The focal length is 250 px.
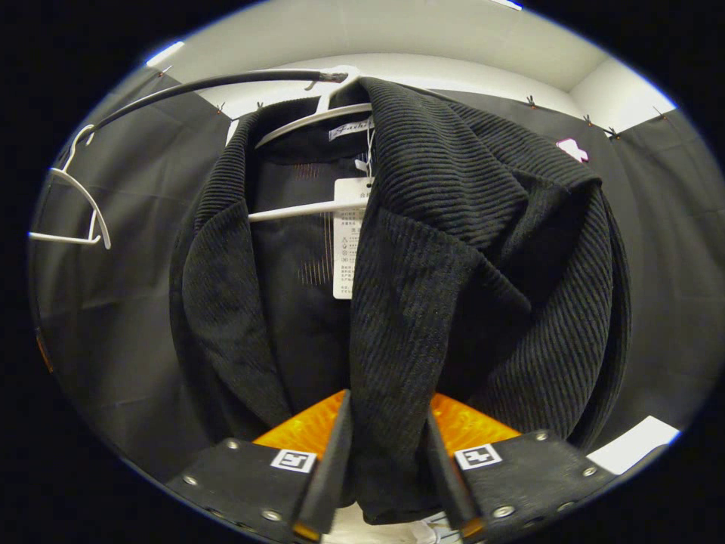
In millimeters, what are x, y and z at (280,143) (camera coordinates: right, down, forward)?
(-78, -134, 186)

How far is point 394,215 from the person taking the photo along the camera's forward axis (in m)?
0.104

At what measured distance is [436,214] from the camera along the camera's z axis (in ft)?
0.314

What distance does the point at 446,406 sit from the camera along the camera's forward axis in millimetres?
89

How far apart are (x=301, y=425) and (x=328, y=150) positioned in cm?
20.8

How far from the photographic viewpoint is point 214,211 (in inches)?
5.88

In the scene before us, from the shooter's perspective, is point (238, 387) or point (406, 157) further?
point (238, 387)

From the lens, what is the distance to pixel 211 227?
0.149 meters

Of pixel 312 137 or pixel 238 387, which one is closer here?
pixel 238 387

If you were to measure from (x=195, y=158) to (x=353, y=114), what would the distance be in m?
1.050

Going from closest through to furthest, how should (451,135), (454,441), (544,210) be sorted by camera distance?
(454,441), (544,210), (451,135)

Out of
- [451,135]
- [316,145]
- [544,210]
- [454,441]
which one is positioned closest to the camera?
[454,441]

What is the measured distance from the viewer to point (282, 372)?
161 millimetres

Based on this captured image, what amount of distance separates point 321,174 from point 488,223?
0.137 meters

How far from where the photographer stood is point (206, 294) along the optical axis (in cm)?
15.0

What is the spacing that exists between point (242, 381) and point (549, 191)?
23.0 centimetres

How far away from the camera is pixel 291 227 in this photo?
175mm

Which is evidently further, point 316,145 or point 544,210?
point 316,145

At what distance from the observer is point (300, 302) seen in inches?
6.64

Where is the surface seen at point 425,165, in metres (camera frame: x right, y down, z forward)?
(0.028, -0.056, 0.099)

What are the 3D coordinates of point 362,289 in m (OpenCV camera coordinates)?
(0.000, 0.009, 0.110)

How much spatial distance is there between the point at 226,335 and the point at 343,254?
10.7 cm

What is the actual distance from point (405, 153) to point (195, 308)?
0.585 feet
